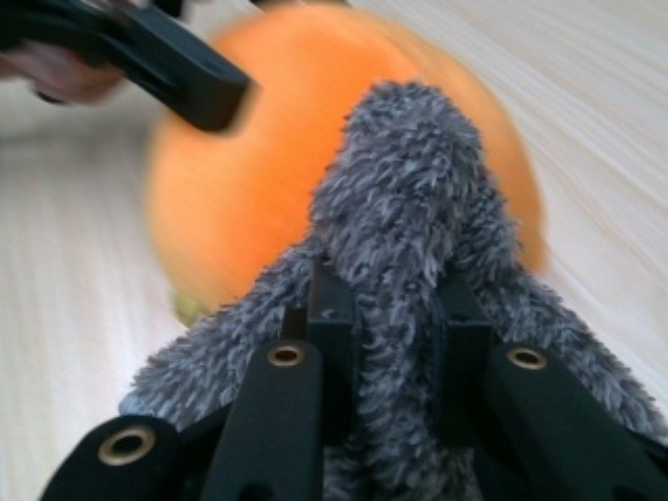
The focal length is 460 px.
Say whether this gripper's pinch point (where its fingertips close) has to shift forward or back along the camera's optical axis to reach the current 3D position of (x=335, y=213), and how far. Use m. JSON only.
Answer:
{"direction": "back", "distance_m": 0.024}

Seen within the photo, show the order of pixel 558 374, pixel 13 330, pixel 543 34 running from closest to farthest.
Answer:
pixel 558 374, pixel 13 330, pixel 543 34

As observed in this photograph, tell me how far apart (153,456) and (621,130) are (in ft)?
0.857

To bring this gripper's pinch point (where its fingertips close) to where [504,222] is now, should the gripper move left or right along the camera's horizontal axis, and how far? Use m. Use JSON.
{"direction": "right", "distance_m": 0.026}

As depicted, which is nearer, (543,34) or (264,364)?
(264,364)

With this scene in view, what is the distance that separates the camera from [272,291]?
91 mm

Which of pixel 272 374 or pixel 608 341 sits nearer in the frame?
pixel 272 374

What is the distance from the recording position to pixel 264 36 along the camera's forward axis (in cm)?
13.7

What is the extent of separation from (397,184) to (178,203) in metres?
0.080

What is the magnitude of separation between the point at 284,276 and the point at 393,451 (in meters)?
0.038

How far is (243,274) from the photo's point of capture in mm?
122

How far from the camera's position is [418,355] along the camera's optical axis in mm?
78

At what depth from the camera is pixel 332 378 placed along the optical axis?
7.4 cm

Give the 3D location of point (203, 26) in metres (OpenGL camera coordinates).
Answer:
(-0.099, 0.171, -0.343)

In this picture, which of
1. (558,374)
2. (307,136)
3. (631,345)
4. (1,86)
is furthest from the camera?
(1,86)

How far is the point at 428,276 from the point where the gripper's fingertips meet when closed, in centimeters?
3.2

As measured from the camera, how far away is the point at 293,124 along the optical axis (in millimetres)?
132

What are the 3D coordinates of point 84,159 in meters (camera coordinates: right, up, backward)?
(-0.144, 0.052, -0.260)

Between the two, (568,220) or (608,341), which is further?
(568,220)

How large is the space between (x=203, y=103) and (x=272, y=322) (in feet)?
0.203

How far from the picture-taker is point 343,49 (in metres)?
0.136

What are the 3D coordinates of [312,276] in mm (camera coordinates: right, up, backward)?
(-4, -5, -85)

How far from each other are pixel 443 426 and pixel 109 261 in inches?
7.41

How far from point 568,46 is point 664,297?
0.584ft

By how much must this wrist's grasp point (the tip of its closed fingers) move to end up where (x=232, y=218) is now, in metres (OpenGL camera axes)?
(-0.038, 0.016, -0.021)

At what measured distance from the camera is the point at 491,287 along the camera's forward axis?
0.306 ft

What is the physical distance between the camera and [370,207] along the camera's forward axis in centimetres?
8.5
